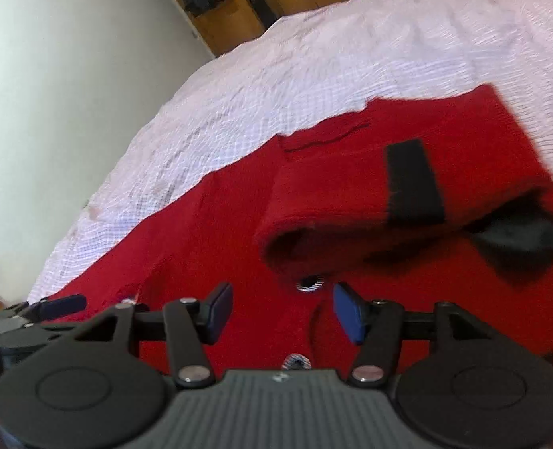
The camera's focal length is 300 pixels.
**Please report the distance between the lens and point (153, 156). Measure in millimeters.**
684

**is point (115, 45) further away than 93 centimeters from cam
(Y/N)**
Y

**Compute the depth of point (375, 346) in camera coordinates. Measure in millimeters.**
68

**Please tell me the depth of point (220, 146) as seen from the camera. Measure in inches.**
19.1

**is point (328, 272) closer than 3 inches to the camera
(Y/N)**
N

